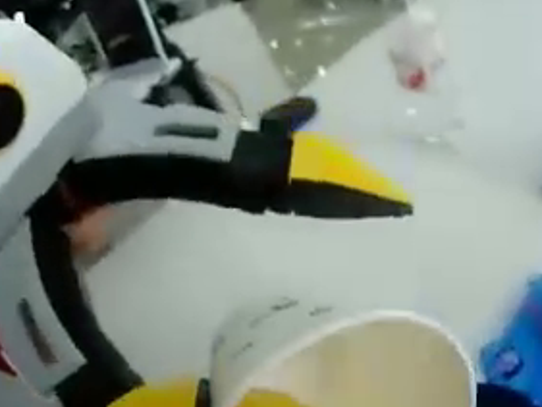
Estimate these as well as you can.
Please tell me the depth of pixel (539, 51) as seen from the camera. 0.412 m.
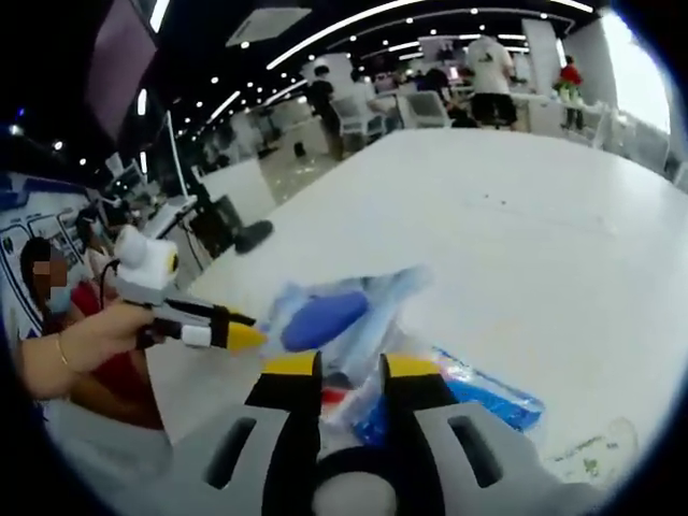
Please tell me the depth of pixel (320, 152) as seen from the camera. 4.216 m.
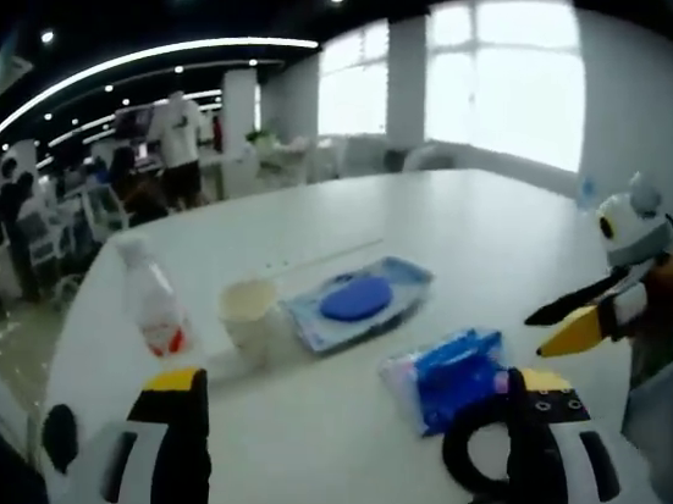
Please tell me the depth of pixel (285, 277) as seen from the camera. 0.435 m.
